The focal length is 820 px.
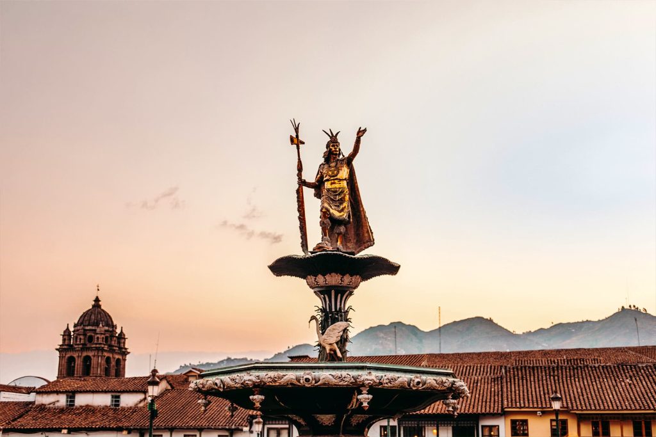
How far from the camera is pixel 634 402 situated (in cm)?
4378

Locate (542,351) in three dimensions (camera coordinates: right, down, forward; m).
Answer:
(18.61, 11.54, 71.12)

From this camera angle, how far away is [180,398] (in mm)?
56750

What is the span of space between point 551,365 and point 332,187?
123 feet

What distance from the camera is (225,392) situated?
14141 mm

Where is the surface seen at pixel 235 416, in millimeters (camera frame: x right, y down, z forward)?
(-5755, 12307, 51062)

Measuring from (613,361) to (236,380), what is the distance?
56.4 metres

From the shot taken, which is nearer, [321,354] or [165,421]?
[321,354]

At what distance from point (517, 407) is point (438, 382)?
33.7 metres

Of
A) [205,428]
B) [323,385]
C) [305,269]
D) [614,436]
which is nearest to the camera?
[323,385]

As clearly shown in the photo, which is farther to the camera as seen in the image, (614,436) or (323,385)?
(614,436)

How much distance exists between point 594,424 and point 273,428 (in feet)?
62.4

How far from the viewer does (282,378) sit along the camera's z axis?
13.1 m

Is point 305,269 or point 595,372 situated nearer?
point 305,269

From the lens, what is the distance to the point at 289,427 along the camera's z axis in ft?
156

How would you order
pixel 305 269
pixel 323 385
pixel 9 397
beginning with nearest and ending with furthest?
pixel 323 385
pixel 305 269
pixel 9 397

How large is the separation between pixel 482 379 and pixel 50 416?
1222 inches

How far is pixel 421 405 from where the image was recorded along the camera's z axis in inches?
599

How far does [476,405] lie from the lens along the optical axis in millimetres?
46625

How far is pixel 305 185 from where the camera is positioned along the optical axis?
55.0ft

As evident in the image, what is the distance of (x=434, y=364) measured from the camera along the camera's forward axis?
6381 centimetres

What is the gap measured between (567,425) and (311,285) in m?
33.2

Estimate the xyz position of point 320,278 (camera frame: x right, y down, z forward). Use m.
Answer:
(-0.14, 1.16, 16.05)
